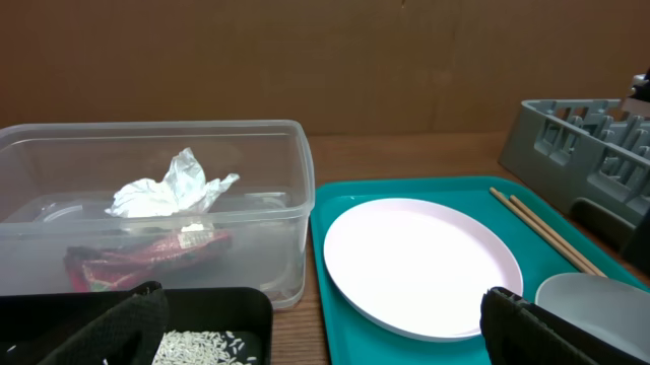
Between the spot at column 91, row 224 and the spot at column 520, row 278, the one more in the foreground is the spot at column 91, row 224.
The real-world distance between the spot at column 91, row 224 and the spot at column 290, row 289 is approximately 15.8 cm.
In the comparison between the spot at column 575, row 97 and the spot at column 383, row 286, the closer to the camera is the spot at column 383, row 286.
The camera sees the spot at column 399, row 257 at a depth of 34.4 cm.
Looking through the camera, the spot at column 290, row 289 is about 28.7 cm away.
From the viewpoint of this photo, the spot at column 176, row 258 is 24.7 cm away.
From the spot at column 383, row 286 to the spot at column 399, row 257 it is 4.6 cm.
